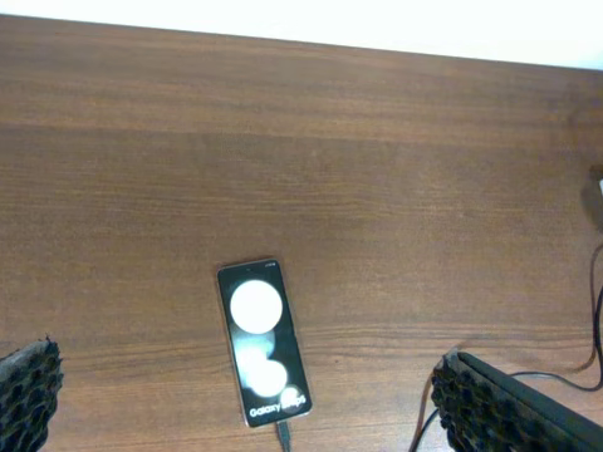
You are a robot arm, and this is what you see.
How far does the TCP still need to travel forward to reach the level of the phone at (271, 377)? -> 242 millimetres
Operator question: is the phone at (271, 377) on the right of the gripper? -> Yes
